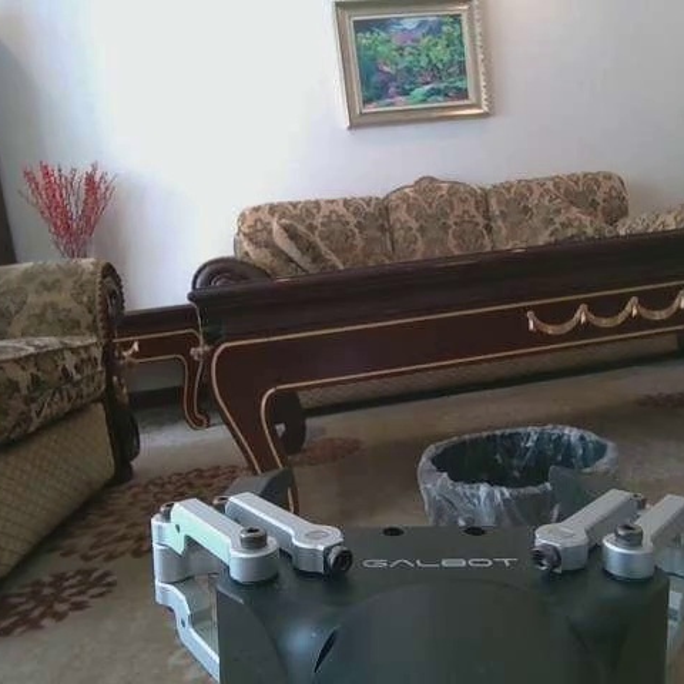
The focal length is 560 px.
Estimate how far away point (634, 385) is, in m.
2.045
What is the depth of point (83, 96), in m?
2.796
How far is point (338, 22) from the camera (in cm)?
293.3
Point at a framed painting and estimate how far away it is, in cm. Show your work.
Pixel: (412, 60)
Edge pixels: (341, 64), (483, 51)
Span in pixels = √((483 - 341)² + (64 - 51)²) = 143 px
Actual span ≈ 77.7 cm
Depth = focal length · actual span / span in pixels = 560 · 77.7 / 143 = 304.3 cm
